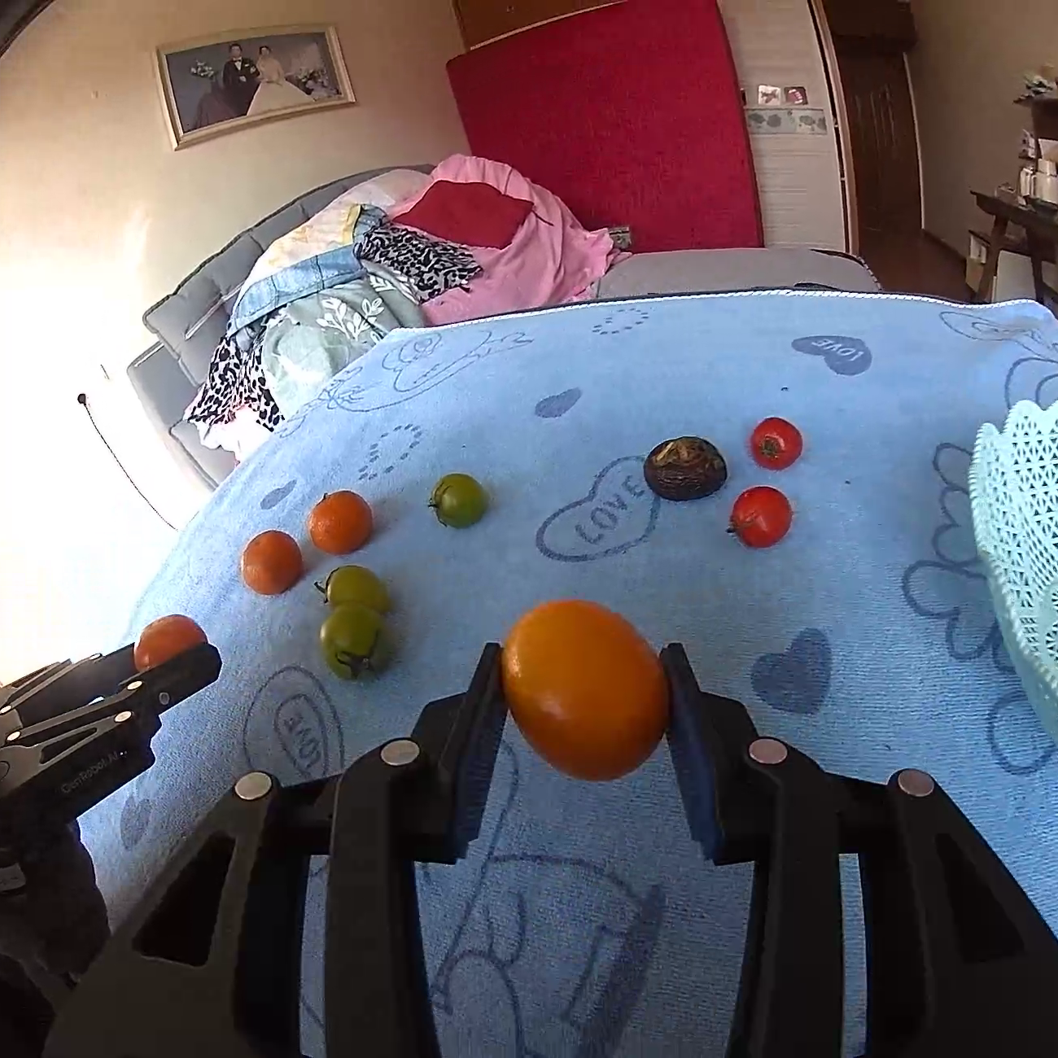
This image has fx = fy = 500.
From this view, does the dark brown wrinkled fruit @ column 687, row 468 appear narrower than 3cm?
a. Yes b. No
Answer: b. No
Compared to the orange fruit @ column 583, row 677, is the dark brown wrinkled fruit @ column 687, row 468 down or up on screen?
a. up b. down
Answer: a. up
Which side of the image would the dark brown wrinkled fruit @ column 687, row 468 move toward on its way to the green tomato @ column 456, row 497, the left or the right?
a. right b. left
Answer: b. left
